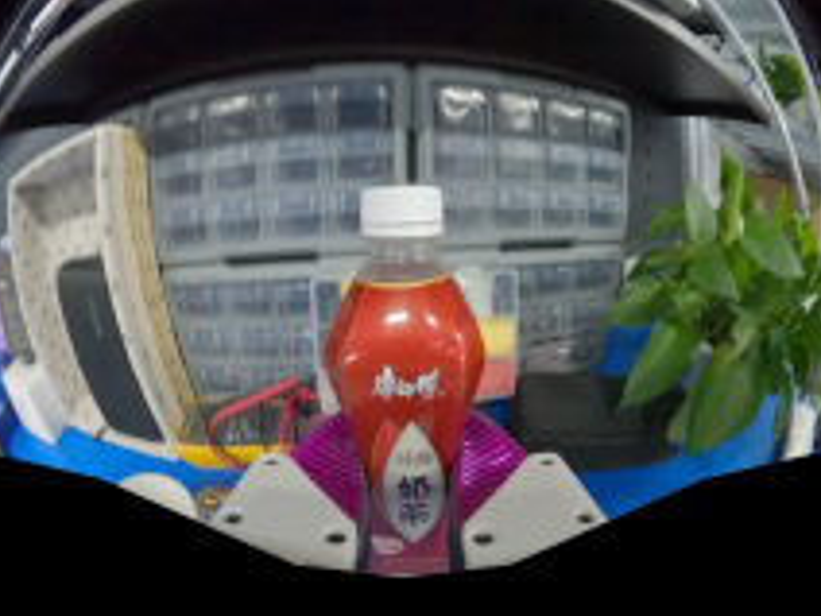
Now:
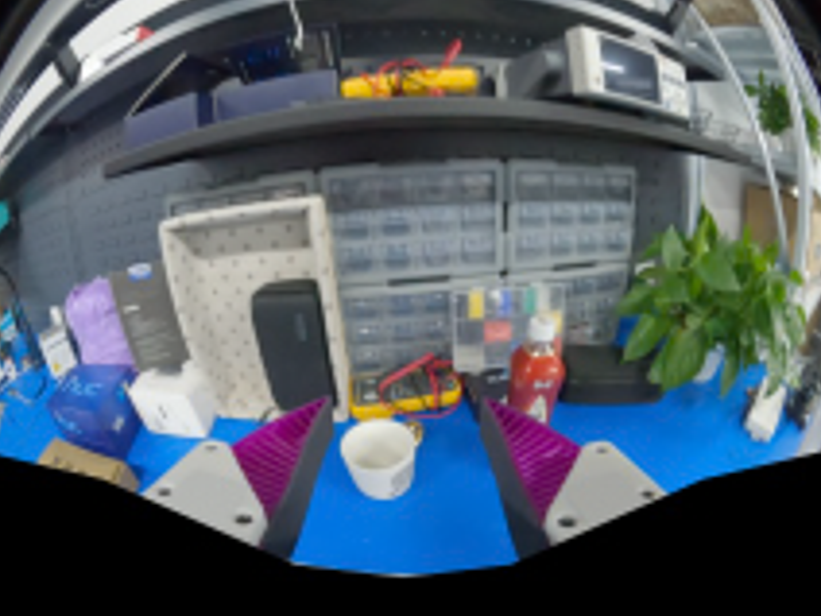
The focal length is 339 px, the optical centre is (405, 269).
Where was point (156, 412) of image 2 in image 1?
[18, 406]
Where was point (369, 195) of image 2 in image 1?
[200, 126]
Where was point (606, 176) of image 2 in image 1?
[584, 105]
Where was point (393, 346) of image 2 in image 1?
[246, 361]
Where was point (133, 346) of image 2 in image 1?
[6, 329]
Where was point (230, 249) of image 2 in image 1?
[64, 215]
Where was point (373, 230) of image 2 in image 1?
[203, 178]
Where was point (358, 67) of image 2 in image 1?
out of view
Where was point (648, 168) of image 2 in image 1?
[639, 132]
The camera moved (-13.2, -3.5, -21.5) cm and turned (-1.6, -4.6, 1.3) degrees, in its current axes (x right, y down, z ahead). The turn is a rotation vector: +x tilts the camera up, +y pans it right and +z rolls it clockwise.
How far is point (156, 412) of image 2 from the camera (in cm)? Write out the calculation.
In image 1: (18, 406)
Lens distortion: too large to triangulate
Depth by eye ≈ 42.1 cm
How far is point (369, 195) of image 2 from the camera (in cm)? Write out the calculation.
In image 1: (200, 126)
Lens distortion: too large to triangulate
Depth by eye ≈ 49.5 cm
